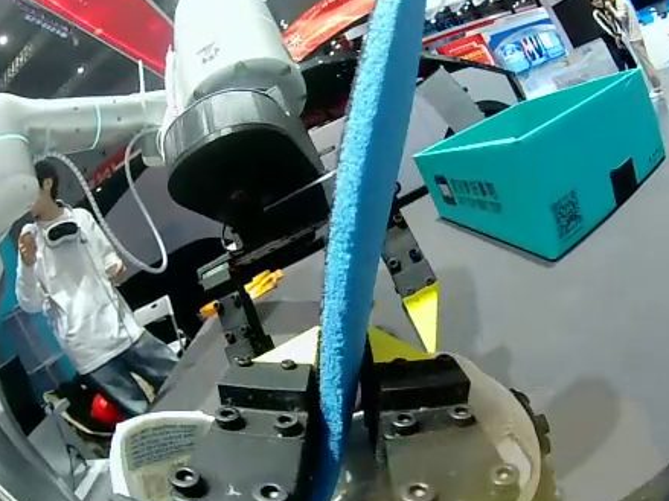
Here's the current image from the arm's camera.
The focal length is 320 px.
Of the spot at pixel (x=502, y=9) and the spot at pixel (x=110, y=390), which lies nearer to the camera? The spot at pixel (x=110, y=390).
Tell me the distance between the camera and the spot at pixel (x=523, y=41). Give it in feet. About 18.2 ft.
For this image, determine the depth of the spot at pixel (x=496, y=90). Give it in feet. About 7.8 ft.
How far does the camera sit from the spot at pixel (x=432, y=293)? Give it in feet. About 0.5 ft.
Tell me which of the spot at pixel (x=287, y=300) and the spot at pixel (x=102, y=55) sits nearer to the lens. The spot at pixel (x=287, y=300).
